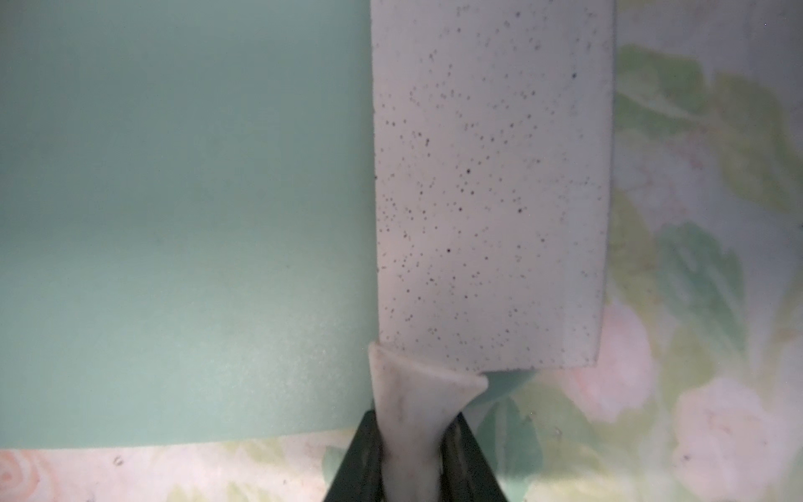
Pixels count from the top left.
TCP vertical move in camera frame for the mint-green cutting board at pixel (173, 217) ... Up
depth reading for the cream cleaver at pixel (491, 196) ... 8.5 centimeters
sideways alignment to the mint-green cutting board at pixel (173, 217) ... Left by 8.1 centimeters
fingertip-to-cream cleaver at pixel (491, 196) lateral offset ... Right by 2.2 centimeters
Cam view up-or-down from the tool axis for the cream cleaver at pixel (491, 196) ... Up
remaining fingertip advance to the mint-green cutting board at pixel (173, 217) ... 2.7 centimeters
